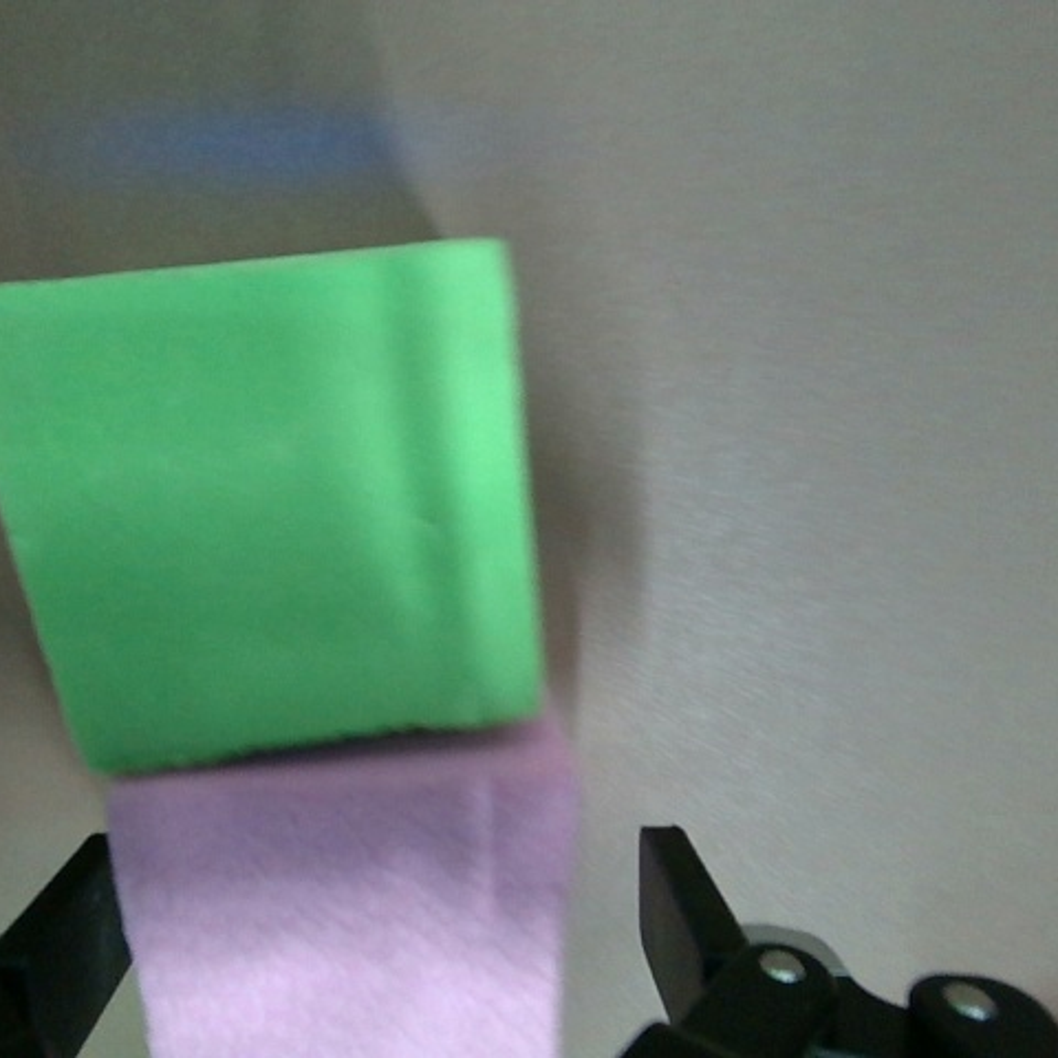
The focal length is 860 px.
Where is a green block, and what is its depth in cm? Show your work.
Location: (256, 461)
Endpoints: (10, 533), (525, 483)
Size in pixels = sqrt((525 - 10)**2 + (533 - 483)**2) = 517 px
Physical size ~ 5.9 cm
Distance from the camera = focal length * physical size / size in pixels = 860 * 5.9 / 517 = 9.8 cm
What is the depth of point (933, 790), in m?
0.183
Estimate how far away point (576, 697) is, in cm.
17.6
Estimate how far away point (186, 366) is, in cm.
9.2
